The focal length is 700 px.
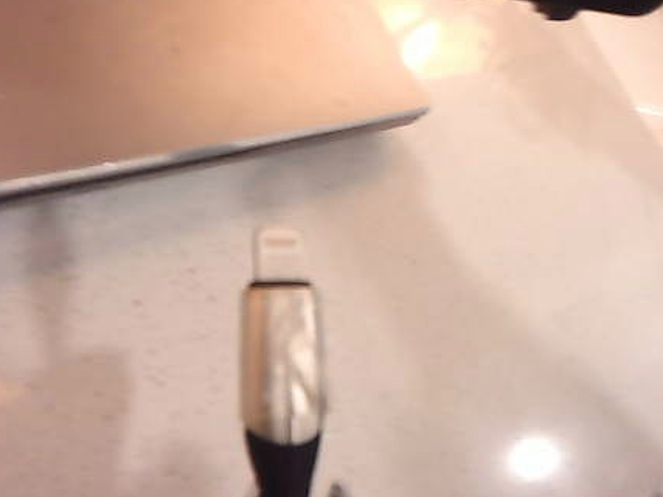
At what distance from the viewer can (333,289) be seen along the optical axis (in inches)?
9.81

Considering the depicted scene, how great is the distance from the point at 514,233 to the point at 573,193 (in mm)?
86

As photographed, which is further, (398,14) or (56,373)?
(398,14)

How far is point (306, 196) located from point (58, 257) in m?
0.10

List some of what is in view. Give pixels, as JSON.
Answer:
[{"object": "charging cable", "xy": [283, 370]}]

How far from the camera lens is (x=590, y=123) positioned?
0.47m

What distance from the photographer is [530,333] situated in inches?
12.42

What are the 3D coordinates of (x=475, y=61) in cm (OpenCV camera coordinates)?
(8.4, -10.9, 40.2)

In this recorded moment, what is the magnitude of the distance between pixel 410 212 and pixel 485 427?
92mm

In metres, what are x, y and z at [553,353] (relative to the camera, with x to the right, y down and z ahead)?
(0.102, 0.048, 0.321)

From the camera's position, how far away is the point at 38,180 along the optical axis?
6.85 inches

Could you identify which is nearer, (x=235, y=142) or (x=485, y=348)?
(x=235, y=142)

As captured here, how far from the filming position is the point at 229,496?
0.629 feet

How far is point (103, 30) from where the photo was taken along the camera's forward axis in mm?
205

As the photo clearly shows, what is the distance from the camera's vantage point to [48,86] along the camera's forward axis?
18.6 cm

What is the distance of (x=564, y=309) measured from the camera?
0.34m

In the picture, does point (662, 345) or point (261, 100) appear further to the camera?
point (662, 345)

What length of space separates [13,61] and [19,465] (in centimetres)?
9.8
